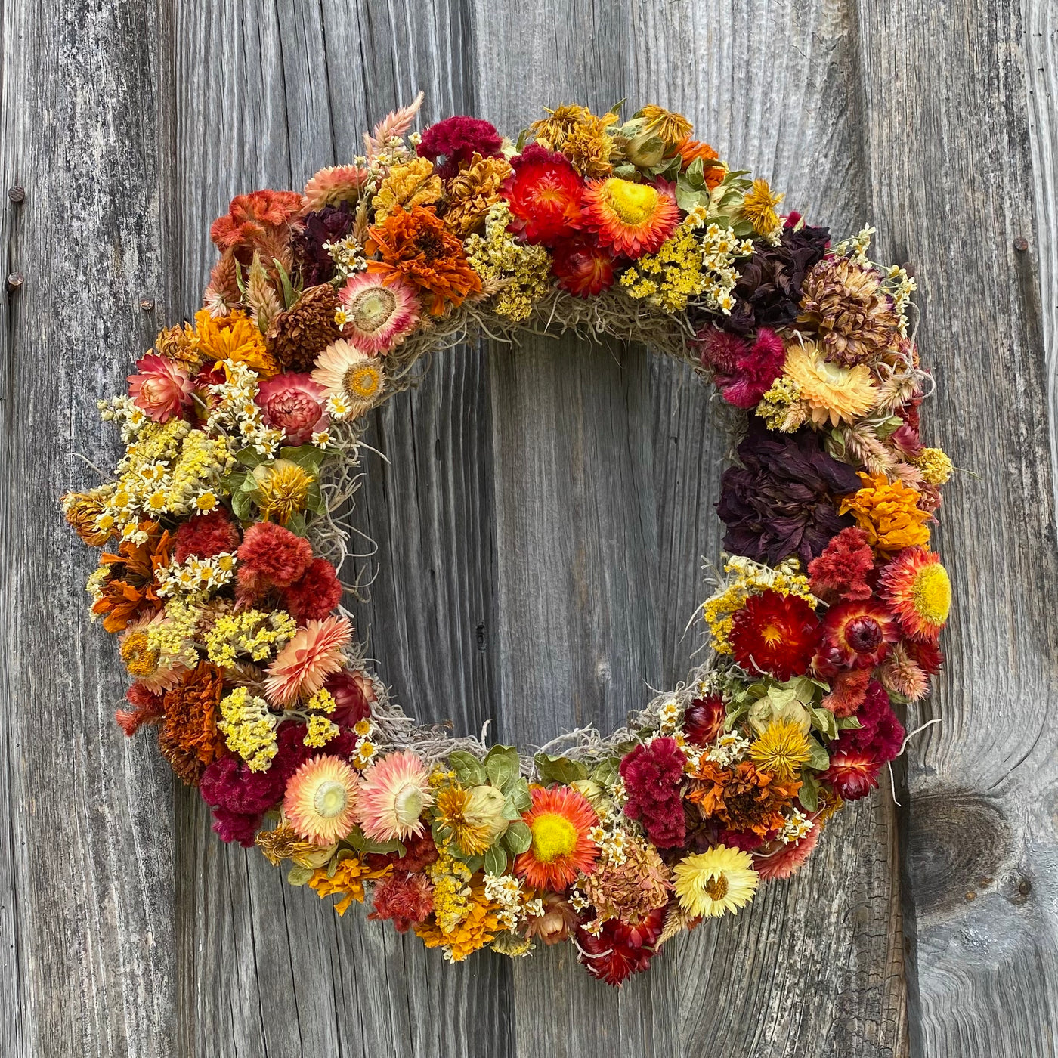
the orange marigold at (193, 722) maximum length	5.3 centimeters.
estimated width of the wreath at (291, 481)	38.1 centimeters.
the red celosia at (656, 790) range from camera	56.7 centimeters.
the red celosia at (656, 790) longest visible dimension	4.6 centimeters.
